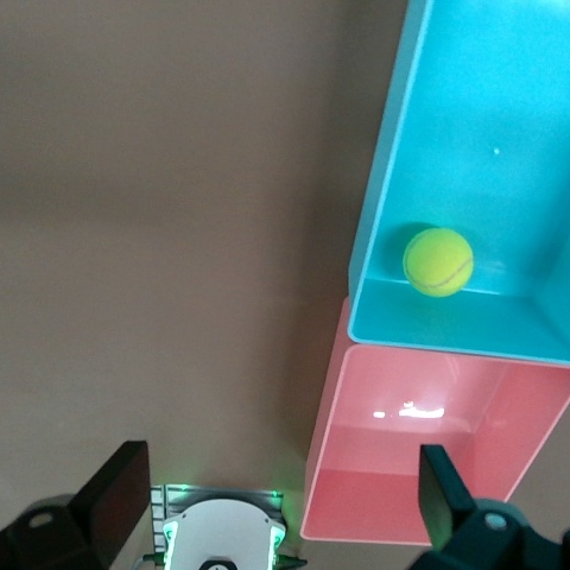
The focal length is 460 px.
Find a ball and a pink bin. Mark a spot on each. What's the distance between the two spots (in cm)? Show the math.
Ball: pixel (438, 258), depth ~ 42.4 cm
Pink bin: pixel (391, 400), depth ~ 58.9 cm
Difference across the image ~ 17.3 cm
Depth difference = 58.9 - 42.4 = 16.5 cm
Straight-line distance = sqrt(difference across the image**2 + depth difference**2) = sqrt(17.3**2 + 16.5**2) = 23.9 cm
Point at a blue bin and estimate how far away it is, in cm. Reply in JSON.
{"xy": [538, 131], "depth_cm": 41.8}
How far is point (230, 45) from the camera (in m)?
0.368
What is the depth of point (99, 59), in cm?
36.9
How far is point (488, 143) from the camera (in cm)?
42.2
